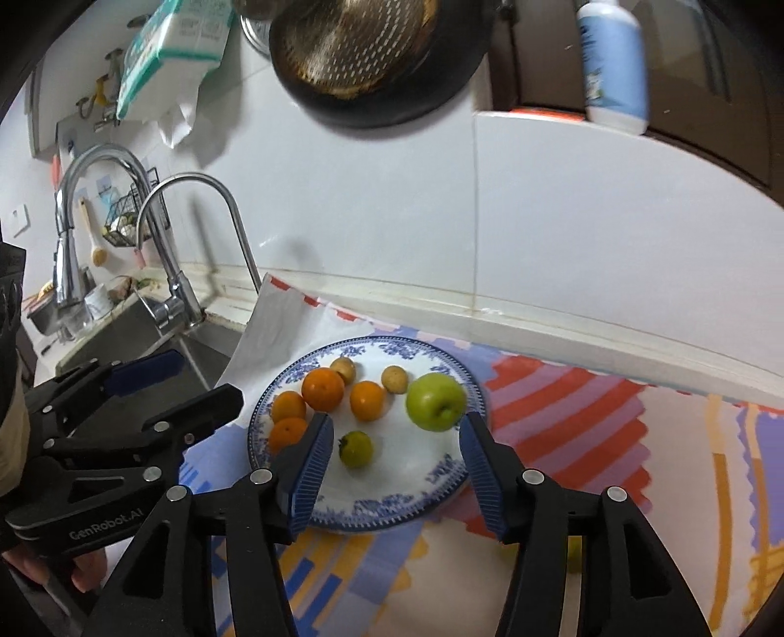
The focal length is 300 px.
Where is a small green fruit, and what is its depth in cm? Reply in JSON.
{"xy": [356, 447], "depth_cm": 22.2}
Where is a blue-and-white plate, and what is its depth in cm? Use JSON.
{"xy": [392, 505], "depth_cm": 19.4}
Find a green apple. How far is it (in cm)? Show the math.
Pixel: (435, 402)
Edge pixels: (428, 431), (443, 373)
Size in the image = sqrt((443 - 428)**2 + (431 - 373)**2) = 60 px
Real size ~ 4.9 cm
Depth = focal length * real size / size in the image = 300 * 4.9 / 60 = 24.5 cm
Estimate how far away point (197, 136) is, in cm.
33.4
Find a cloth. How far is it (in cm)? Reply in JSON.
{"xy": [588, 441], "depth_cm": 21.9}
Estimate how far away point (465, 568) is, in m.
0.16
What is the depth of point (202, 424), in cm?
10.3
